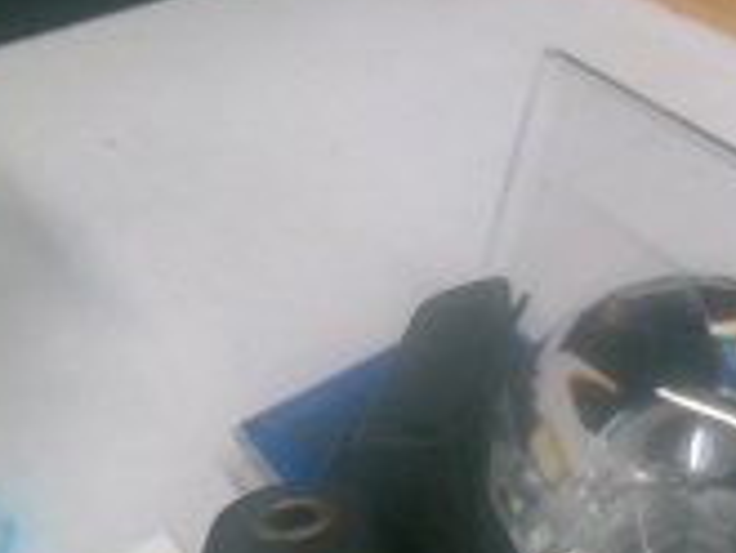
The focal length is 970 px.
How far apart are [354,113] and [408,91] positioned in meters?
0.028

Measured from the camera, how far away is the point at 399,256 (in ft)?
1.189

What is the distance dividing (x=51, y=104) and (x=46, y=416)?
20.5 cm

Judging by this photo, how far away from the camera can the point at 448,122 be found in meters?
0.433

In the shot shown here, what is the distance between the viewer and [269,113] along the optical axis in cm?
45.7

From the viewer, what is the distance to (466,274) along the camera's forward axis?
349mm

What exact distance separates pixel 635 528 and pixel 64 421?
274 millimetres

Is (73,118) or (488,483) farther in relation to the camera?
(73,118)

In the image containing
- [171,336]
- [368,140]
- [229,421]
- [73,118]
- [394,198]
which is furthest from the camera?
[73,118]

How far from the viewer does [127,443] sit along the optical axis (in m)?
0.311

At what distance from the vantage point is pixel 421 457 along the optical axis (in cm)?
7.5

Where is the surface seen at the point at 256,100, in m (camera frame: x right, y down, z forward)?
(-0.047, -0.079, 0.468)

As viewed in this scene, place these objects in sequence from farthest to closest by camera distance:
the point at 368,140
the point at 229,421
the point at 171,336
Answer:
the point at 368,140 > the point at 171,336 > the point at 229,421

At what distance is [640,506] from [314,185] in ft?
1.116

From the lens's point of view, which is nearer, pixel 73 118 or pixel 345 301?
pixel 345 301

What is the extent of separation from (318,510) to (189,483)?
229mm

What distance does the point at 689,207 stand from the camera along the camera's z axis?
0.239 meters

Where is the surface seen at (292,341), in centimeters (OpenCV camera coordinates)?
(-2.3, 2.2, 33.5)

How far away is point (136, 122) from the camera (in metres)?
0.463

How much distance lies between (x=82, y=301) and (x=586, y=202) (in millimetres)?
188

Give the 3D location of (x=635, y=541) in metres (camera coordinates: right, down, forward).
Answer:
(0.021, 0.021, 0.073)

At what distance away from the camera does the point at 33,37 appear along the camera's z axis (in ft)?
1.780

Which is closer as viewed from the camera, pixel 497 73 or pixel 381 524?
pixel 381 524
